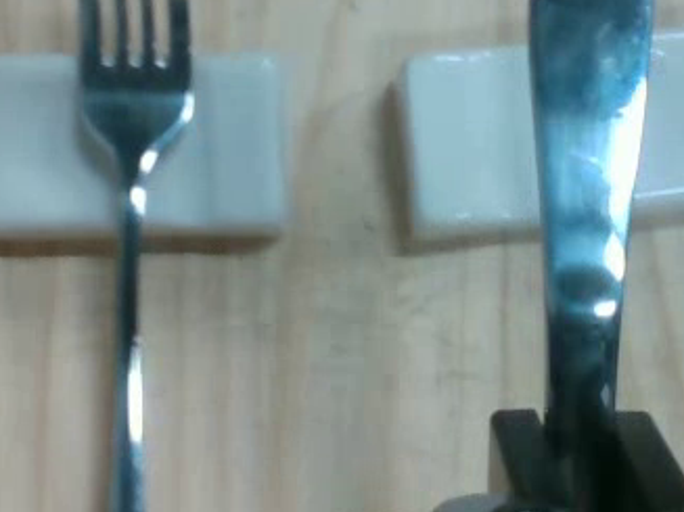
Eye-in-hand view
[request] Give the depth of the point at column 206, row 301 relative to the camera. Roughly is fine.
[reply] 328 millimeters
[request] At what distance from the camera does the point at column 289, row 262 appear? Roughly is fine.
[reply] 329 millimeters
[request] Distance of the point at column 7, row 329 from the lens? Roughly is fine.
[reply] 327 millimeters
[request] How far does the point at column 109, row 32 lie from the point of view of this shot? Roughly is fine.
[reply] 315 millimeters
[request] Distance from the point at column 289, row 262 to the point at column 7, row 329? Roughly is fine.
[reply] 74 millimeters
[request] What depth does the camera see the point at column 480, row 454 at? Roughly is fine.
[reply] 322 millimeters
